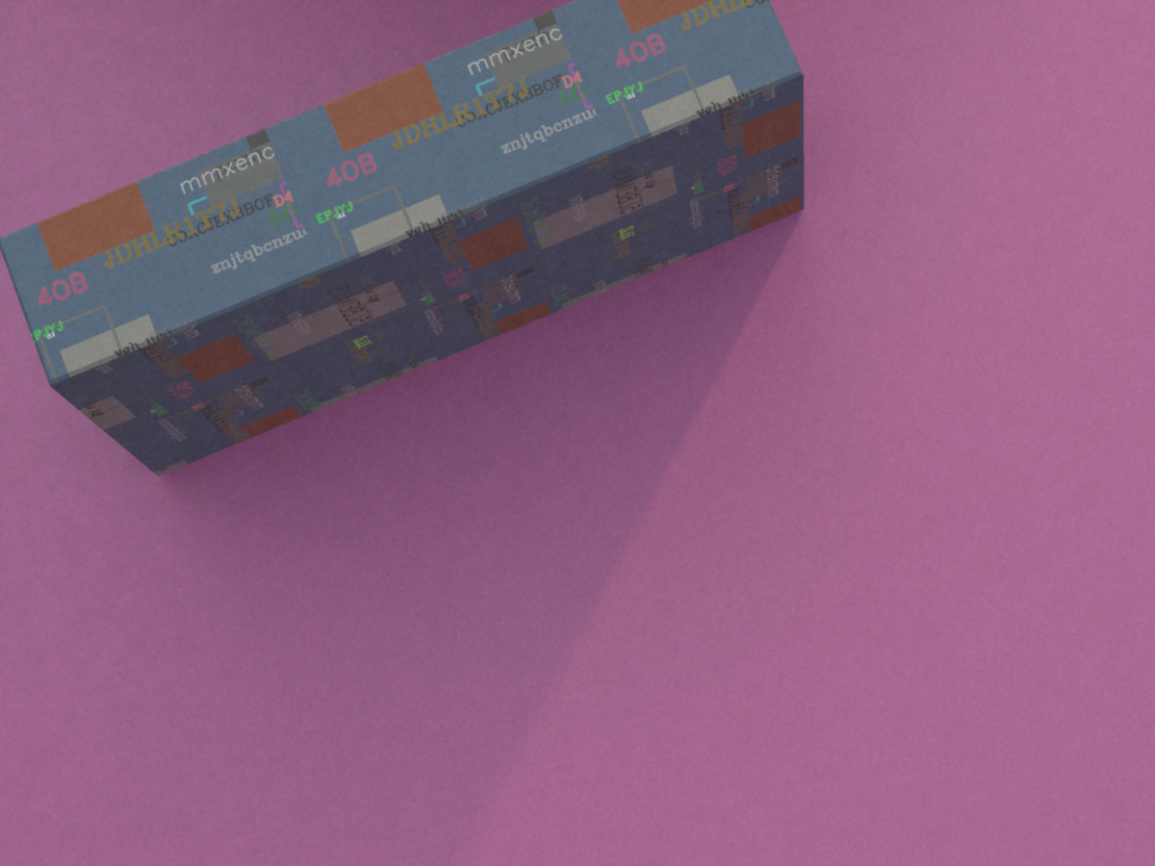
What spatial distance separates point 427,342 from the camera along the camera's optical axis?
0.64 m

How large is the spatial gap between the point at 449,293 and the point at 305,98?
9.6cm

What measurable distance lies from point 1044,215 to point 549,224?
0.456ft

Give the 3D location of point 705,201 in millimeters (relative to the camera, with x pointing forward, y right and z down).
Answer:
(620, 31, -56)

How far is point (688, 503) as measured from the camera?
0.64 meters

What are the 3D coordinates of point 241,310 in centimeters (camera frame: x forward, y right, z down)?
(56.5, -7.4, -2.7)

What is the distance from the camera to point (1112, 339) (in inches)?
25.32

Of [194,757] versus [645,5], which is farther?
[194,757]

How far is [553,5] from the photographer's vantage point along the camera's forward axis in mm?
676

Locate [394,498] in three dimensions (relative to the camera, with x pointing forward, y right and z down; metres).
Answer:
(0.650, -0.046, 0.017)

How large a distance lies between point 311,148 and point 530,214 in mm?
51

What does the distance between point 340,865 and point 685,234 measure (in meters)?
0.18

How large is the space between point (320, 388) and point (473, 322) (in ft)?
0.14

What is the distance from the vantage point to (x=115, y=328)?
0.56 m

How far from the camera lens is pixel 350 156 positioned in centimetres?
56.7

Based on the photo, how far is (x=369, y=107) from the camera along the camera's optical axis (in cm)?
56.9

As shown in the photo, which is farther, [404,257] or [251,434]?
[251,434]

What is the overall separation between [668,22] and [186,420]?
154mm

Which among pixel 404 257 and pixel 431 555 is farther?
pixel 431 555

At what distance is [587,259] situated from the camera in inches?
24.64

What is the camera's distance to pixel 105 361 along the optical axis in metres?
0.56
